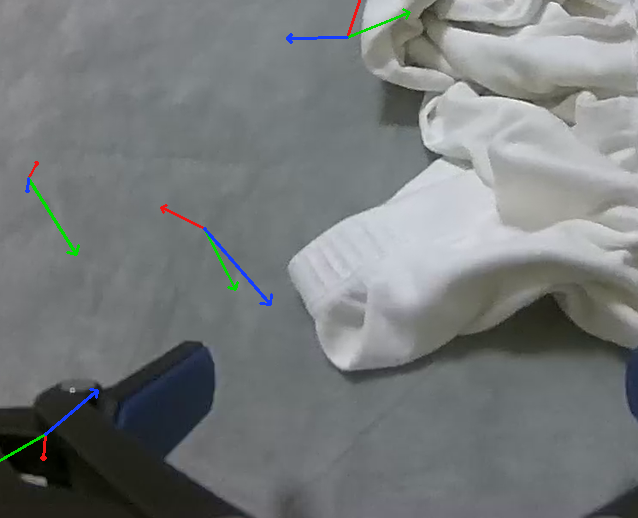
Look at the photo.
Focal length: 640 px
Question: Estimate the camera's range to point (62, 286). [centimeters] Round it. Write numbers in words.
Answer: twenty-six centimetres

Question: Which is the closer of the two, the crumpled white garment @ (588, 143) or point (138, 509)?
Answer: point (138, 509)

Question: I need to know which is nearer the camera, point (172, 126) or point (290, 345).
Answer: point (290, 345)

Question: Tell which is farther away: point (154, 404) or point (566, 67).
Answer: point (566, 67)

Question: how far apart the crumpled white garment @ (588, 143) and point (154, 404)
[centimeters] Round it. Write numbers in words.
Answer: seventeen centimetres

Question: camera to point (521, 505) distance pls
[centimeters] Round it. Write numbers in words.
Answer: nineteen centimetres

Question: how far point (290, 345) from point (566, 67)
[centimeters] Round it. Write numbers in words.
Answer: fifteen centimetres

